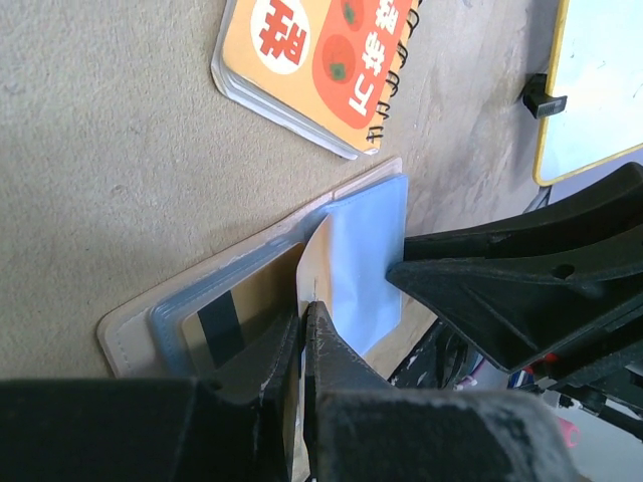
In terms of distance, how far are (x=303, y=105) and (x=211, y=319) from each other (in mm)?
75

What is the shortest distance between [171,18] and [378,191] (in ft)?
0.371

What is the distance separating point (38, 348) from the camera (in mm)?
92

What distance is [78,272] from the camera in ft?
0.312

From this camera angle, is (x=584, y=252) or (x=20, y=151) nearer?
(x=20, y=151)

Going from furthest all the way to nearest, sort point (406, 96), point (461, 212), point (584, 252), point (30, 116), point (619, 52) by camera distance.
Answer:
point (619, 52), point (461, 212), point (406, 96), point (584, 252), point (30, 116)

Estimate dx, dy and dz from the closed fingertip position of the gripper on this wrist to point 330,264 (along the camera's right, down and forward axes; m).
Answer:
(0.010, -0.016, 0.021)

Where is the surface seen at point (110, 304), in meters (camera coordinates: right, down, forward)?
(-0.058, 0.016, 0.104)

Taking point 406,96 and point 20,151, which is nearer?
point 20,151

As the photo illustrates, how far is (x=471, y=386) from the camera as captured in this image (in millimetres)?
454

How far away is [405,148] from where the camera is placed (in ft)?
0.691

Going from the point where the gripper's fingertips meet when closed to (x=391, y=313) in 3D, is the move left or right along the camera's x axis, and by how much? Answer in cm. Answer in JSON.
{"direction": "right", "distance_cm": 4.5}

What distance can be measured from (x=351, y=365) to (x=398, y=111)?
14.7cm

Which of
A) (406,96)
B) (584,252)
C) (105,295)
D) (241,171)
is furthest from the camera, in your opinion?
(406,96)

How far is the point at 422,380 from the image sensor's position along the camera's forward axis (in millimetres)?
341

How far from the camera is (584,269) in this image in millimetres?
159

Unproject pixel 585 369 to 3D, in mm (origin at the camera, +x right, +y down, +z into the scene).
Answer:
(120, 58, 180)

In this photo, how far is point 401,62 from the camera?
0.531ft

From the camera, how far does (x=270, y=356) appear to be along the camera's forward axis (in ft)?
0.298

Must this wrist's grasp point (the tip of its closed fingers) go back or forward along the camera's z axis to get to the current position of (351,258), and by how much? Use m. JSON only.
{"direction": "forward", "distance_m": 0.032}

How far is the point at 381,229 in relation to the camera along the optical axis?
19.2 cm

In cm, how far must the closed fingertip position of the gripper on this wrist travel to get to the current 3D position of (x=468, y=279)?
8.9

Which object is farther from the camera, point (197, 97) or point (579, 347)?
point (579, 347)

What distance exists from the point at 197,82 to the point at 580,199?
0.590 feet

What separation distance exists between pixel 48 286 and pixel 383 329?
0.166 m

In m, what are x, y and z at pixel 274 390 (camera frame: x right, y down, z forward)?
(-0.009, 0.027, 0.071)
